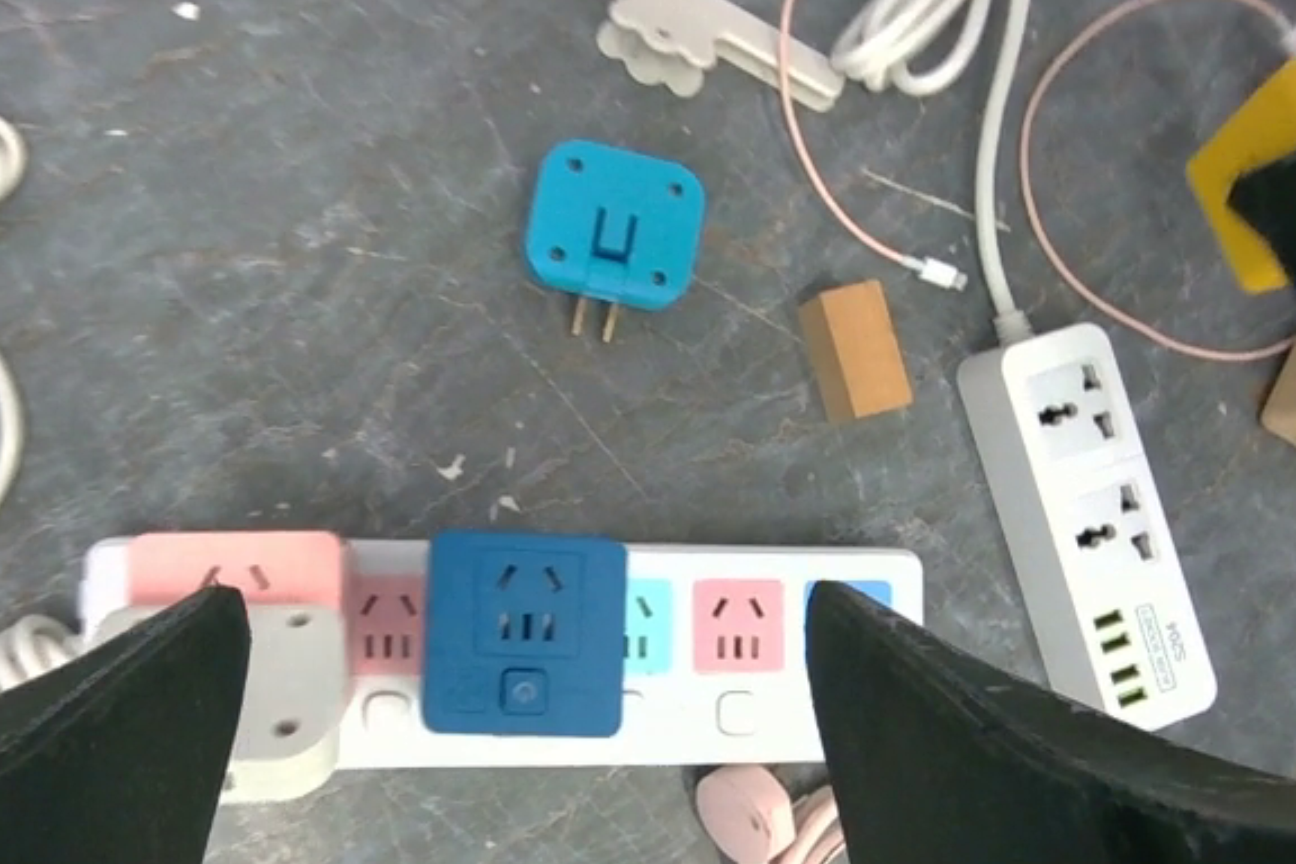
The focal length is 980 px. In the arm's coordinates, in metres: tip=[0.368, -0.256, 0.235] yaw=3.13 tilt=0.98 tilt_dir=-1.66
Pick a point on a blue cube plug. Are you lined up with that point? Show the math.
Blue cube plug: pixel (527, 676)
Going straight down, the gripper lands at: (474, 595)
Offset right in the picture ≈ 0.015 m
Offset up in the picture ≈ -0.024 m
Picture right, in the arm's axes = (cos(yaw), sin(yaw)) = (cos(3.13), sin(3.13)) = (-1.000, 0.012)
Picture up, in the arm's axes = (-sin(yaw), cos(yaw)) = (-0.012, -1.000)
Move = offset right × picture right + offset up × picture up = 0.015 × (-1.000, 0.012) + (-0.024) × (-0.012, -1.000) = (-0.015, 0.024) m
Target = tip + move = (0.368, -0.256) + (-0.015, 0.024) = (0.353, -0.232) m
Distance to move = √((-0.015)² + 0.024²) = 0.028 m
Lined up (within 0.02 m)? 0.028 ≥ 0.02, so no
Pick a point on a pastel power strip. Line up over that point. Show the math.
Pastel power strip: pixel (669, 727)
Going straight down, the gripper lands at: (474, 595)
Offset right in the picture ≈ 0.073 m
Offset up in the picture ≈ -0.049 m
Picture right, in the arm's axes = (cos(yaw), sin(yaw)) = (cos(3.13), sin(3.13)) = (-1.000, 0.012)
Picture up, in the arm's axes = (-sin(yaw), cos(yaw)) = (-0.012, -1.000)
Move = offset right × picture right + offset up × picture up = 0.073 × (-1.000, 0.012) + (-0.049) × (-0.012, -1.000) = (-0.072, 0.050) m
Target = tip + move = (0.368, -0.256) + (-0.072, 0.050) = (0.296, -0.206) m
Distance to move = √((-0.072)² + 0.050²) = 0.088 m
Lined up to begin with (within 0.02 m)? 0.088 ≥ 0.02, so no
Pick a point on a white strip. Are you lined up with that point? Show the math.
White strip: pixel (1085, 518)
Going straight down, the gripper lands at: (474, 595)
Offset right in the picture ≈ 0.238 m
Offset up in the picture ≈ 0.025 m
Picture right, in the arm's axes = (cos(yaw), sin(yaw)) = (cos(3.13), sin(3.13)) = (-1.000, 0.012)
Picture up, in the arm's axes = (-sin(yaw), cos(yaw)) = (-0.012, -1.000)
Move = offset right × picture right + offset up × picture up = 0.238 × (-1.000, 0.012) + 0.025 × (-0.012, -1.000) = (-0.238, -0.022) m
Target = tip + move = (0.368, -0.256) + (-0.238, -0.022) = (0.130, -0.278) m
Distance to move = √((-0.238)² + (-0.022)²) = 0.239 m
Lined up (within 0.02 m)? 0.239 ≥ 0.02, so no
